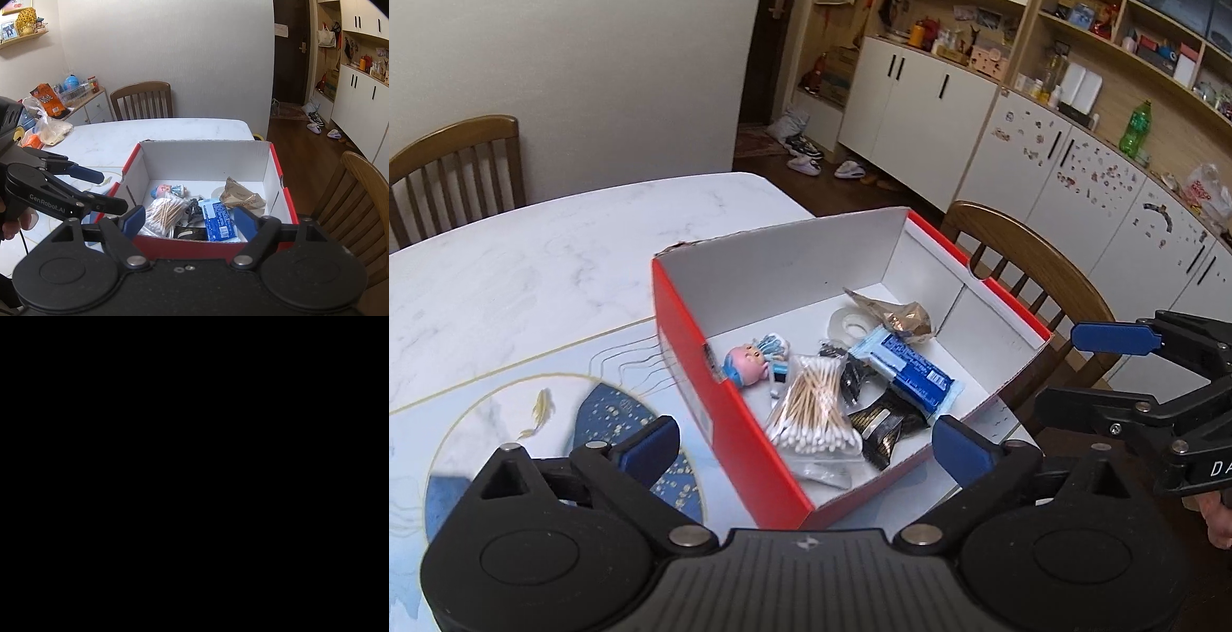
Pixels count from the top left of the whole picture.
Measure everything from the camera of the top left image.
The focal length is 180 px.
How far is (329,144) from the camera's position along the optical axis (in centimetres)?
163.5

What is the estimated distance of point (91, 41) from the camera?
0.939m

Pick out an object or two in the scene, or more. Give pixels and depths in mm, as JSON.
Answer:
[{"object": "red-and-white cardboard box", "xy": [277, 168], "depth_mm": 271}]

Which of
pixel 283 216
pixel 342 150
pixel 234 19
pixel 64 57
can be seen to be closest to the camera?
pixel 283 216

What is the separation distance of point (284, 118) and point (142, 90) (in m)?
1.923

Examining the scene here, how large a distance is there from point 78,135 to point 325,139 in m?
2.381

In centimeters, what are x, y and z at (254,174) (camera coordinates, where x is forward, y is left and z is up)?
(36.7, -13.5, -1.0)

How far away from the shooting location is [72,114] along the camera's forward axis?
0.896 metres

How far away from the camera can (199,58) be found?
101.8cm

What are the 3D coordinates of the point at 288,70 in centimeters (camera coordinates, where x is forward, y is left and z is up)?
(217.9, -150.3, 151.1)

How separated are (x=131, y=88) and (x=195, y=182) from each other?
1.000 meters

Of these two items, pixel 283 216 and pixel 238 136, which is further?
pixel 238 136

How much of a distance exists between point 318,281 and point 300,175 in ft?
5.247

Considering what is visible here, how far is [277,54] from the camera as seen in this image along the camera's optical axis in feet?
6.960

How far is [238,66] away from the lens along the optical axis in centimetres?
102.6

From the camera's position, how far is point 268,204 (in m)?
0.319

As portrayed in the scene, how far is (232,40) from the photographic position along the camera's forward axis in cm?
90.7

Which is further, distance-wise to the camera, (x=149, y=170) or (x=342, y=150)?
(x=342, y=150)
